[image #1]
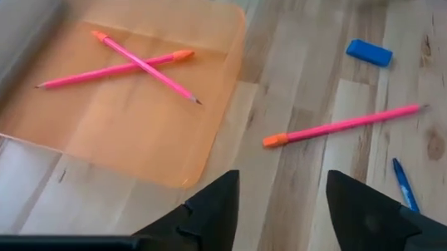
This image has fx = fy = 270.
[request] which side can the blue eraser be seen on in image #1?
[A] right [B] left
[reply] [A] right
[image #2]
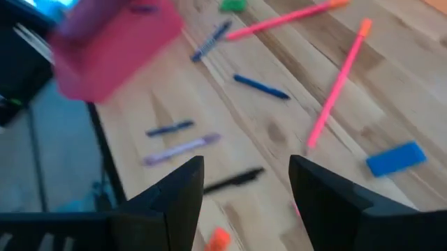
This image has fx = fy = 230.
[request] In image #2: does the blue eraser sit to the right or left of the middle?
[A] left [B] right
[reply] [B] right
